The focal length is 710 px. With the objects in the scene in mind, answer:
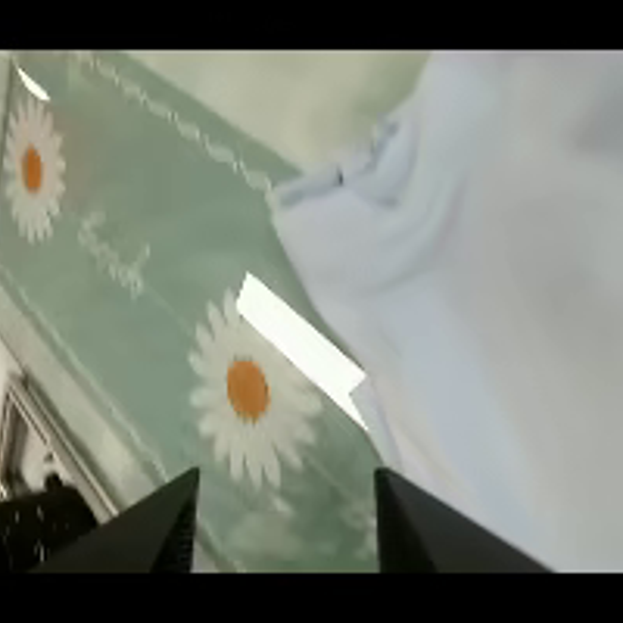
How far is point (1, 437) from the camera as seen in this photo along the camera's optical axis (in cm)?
74.5

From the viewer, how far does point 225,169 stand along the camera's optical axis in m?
0.413

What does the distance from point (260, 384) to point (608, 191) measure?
224 millimetres

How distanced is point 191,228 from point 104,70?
0.146 m

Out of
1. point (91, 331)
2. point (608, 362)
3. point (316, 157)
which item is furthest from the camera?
point (91, 331)

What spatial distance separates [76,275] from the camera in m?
0.577

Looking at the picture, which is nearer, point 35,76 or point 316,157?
point 316,157

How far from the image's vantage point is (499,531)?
0.301 metres

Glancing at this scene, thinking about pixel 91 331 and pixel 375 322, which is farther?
pixel 91 331

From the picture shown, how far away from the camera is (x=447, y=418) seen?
0.314 m

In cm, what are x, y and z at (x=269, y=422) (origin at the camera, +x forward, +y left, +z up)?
(41.2, 2.4, -6.4)

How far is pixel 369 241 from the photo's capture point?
33.6 centimetres

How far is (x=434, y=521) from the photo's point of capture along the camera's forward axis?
0.510ft

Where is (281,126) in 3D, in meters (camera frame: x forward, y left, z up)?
(0.374, 0.015, 0.096)

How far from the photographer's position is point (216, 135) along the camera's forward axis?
41.6 cm

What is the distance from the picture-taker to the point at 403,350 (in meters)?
0.329

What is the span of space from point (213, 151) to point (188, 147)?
0.026 metres

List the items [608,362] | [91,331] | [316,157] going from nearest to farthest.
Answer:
[608,362] → [316,157] → [91,331]

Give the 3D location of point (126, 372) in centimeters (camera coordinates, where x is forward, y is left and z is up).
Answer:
(53.3, 14.0, -4.6)

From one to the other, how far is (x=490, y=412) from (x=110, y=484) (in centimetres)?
38.1

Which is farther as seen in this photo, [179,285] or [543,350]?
[179,285]

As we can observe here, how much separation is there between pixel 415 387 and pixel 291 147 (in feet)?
0.457

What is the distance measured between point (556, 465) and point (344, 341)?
0.390 feet
